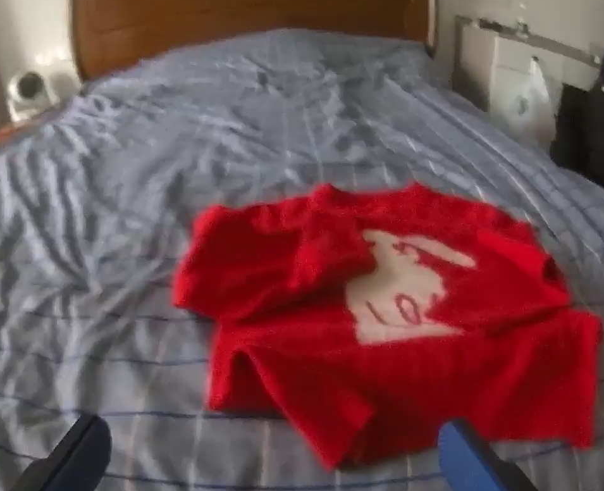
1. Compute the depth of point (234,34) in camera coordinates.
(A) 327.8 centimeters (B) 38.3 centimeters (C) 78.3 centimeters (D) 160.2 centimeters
D
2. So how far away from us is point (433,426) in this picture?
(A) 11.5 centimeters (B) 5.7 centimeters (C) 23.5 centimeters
C
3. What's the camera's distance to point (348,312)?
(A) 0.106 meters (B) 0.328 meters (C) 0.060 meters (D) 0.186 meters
B
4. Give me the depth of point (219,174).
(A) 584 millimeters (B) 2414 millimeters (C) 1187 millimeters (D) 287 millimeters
A
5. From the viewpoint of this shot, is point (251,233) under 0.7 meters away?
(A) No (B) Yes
B
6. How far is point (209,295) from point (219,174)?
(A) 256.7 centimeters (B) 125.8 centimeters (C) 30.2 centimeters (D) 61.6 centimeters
C
